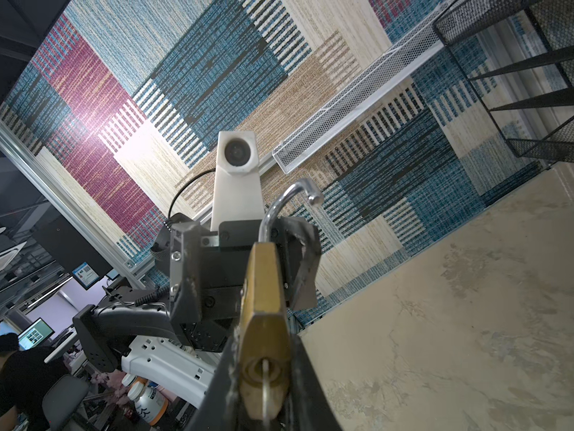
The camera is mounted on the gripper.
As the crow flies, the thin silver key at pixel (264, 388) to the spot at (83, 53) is 30.6 inches.
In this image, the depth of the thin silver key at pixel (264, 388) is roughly 2.6 inches.
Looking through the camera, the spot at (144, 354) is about 15.3 inches away.
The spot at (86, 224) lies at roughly 24.5 inches from the camera.
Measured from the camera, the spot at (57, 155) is 23.2 inches away.
